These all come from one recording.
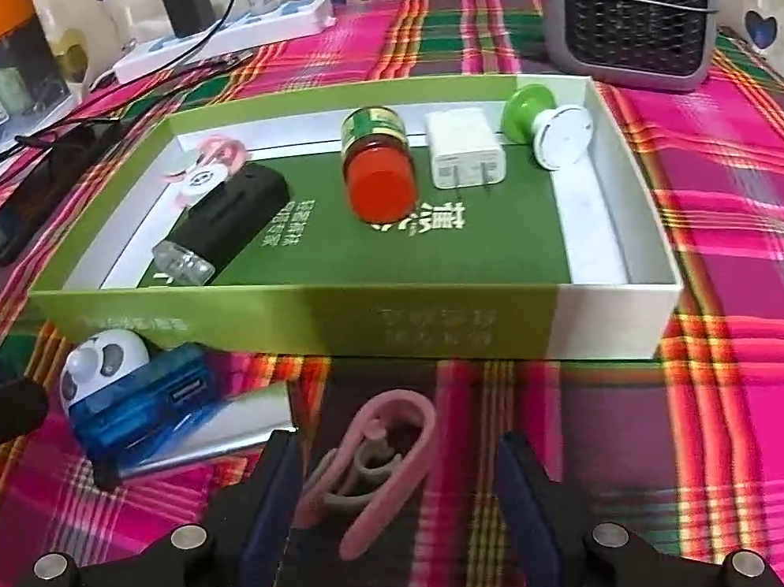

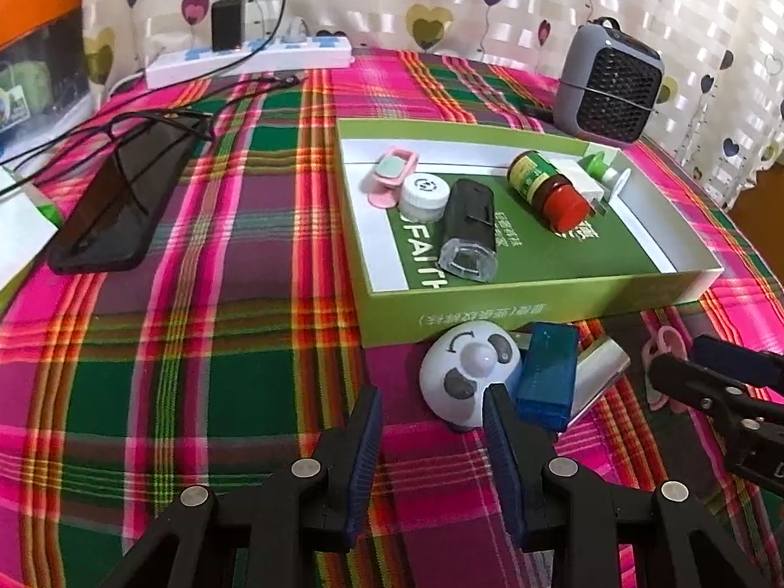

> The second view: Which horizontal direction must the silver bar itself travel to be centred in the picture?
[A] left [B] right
A
